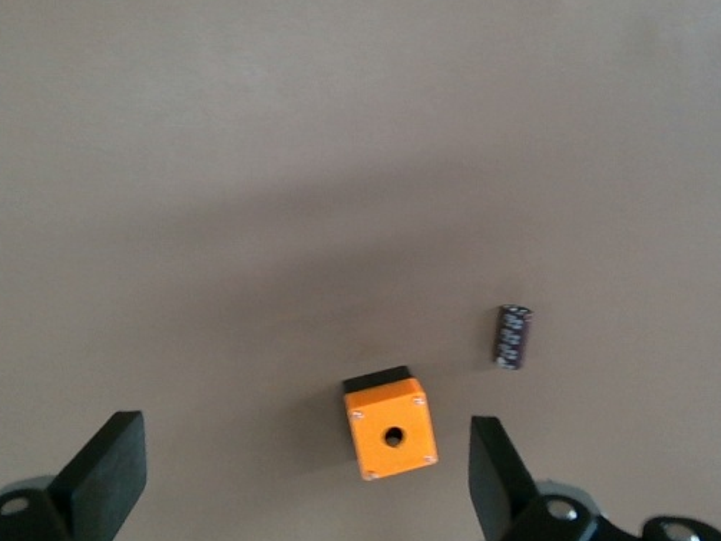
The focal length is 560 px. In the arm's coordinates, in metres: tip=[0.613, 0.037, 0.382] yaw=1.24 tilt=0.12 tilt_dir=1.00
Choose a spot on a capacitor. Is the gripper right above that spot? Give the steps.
Capacitor: at (512, 329)
Spot straight below the gripper: (290, 233)
Gap right in the picture ≈ 0.220 m
Gap up in the picture ≈ -0.103 m
Picture right, in the arm's axes = (cos(yaw), sin(yaw)) = (cos(1.24), sin(1.24)) = (0.325, 0.946)
Picture up, in the arm's axes = (-sin(yaw), cos(yaw)) = (-0.946, 0.325)
Move = gap right * picture right + gap up * picture up = 0.220 * (0.325, 0.946) + (-0.103) * (-0.946, 0.325) = (0.169, 0.175) m
New position = tip + move = (0.613, 0.037) + (0.169, 0.175) = (0.782, 0.212) m
Distance to move = sqrt(0.169^2 + 0.175^2) = 0.243 m
Lined up (within 0.02 m)? 0.243 >= 0.02, so no
